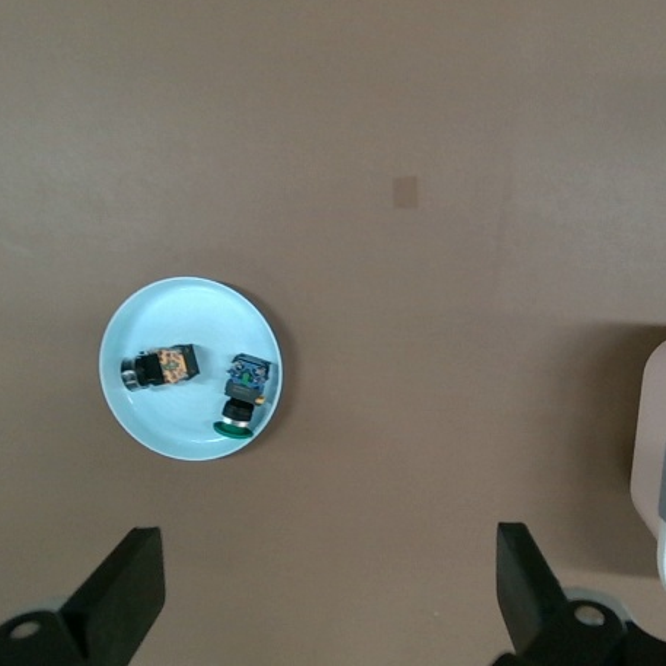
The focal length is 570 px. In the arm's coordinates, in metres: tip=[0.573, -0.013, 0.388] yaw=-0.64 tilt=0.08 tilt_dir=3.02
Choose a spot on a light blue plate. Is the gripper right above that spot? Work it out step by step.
Light blue plate: pixel (200, 312)
Where the gripper would land: (388, 333)
Gap right in the image ≈ -0.188 m
Gap up in the image ≈ 0.023 m
Image right, in the arm's axes = (cos(yaw), sin(yaw)) = (cos(-0.64), sin(-0.64)) = (0.802, -0.597)
Image up, in the arm's axes = (-sin(yaw), cos(yaw)) = (0.597, 0.802)
Move = gap right * image right + gap up * image up = -0.188 * (0.802, -0.597) + 0.023 * (0.597, 0.802) = (-0.137, 0.131) m
New position = tip + move = (0.573, -0.013) + (-0.137, 0.131) = (0.436, 0.118) m
Length of the move = sqrt((-0.137)^2 + 0.131^2) = 0.190 m
Lined up (within 0.02 m)? 0.190 >= 0.02, so no
